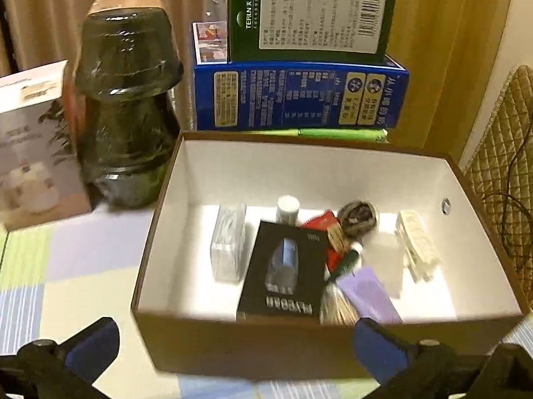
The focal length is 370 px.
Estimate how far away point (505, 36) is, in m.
0.666
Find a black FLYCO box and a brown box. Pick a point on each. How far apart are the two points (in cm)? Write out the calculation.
Black FLYCO box: at (284, 282), depth ≈ 35.9 cm
Brown box: at (471, 302), depth ≈ 34.6 cm
Gap in the image plane ≈ 21.6 cm
Depth gap = 35.9 - 34.6 = 1.3 cm
Straight-line distance = sqrt(gap in the image plane^2 + depth gap^2) = sqrt(21.6^2 + 1.3^2) = 21.6 cm
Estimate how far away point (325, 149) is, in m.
0.423
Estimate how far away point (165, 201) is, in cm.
34.9
